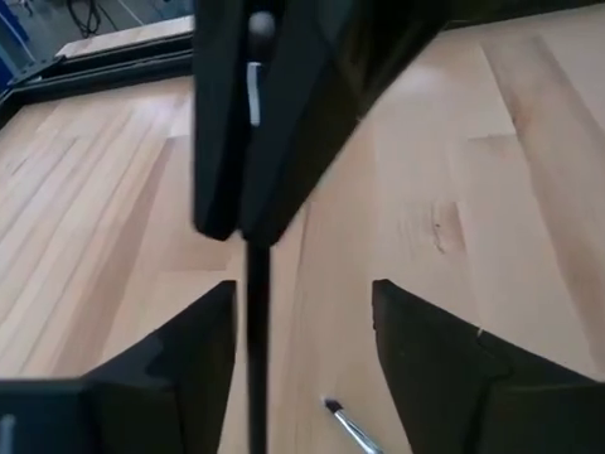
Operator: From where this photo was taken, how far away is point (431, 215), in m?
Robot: Approximately 0.249 m.
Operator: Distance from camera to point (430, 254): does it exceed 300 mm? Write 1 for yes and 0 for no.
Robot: 0
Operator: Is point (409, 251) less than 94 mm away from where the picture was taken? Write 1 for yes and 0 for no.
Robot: 0
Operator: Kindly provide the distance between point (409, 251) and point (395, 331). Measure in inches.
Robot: Approximately 5.8 in.
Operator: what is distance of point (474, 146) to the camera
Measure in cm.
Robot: Approximately 28.1 cm.
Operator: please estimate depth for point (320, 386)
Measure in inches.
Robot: Approximately 7.6 in.
